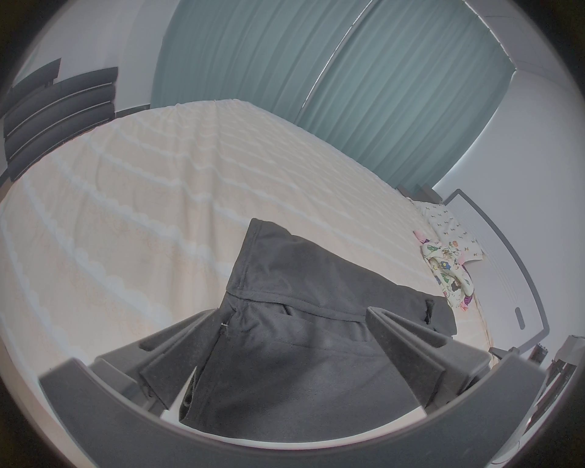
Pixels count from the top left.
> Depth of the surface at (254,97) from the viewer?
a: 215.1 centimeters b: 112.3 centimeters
b
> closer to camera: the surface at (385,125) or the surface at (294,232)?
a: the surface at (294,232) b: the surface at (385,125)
a
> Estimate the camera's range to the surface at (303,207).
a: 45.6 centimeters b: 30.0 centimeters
b
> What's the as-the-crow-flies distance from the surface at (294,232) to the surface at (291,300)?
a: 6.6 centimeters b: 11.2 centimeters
b
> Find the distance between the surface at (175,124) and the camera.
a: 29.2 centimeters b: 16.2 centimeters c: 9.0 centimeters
a
